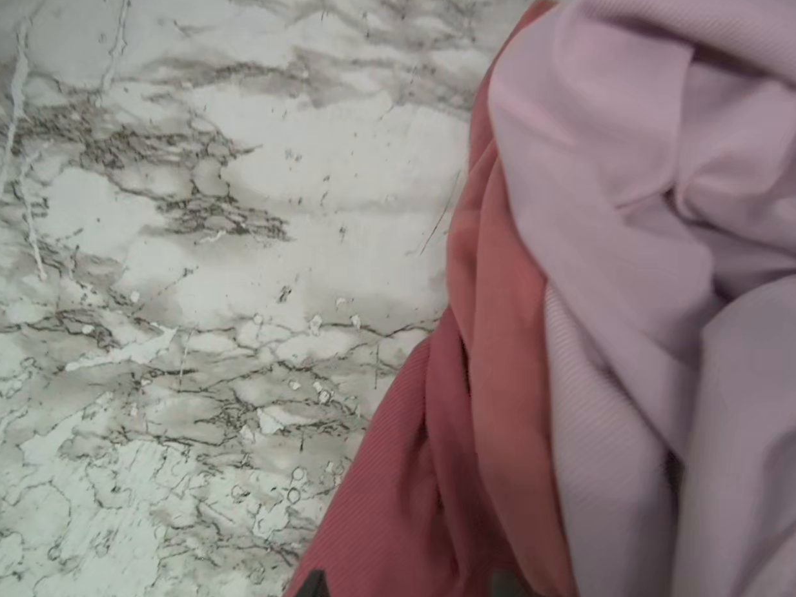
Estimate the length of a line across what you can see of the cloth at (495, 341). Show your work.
Real size ≈ 2.6 cm
Edges: (466, 346), (543, 334)
Size in pixels = √((543 - 466)² + (346 - 334)²) = 78 px
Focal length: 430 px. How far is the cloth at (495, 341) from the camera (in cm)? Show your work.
Depth = focal length × real size / size in pixels = 430 × 2.6 / 78 = 14.3 cm
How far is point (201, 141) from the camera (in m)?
0.234
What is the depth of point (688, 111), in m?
0.151
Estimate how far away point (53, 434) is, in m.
0.183
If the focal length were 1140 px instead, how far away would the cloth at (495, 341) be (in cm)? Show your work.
Depth = focal length × real size / size in pixels = 1140 × 2.6 / 78 = 38.0 cm
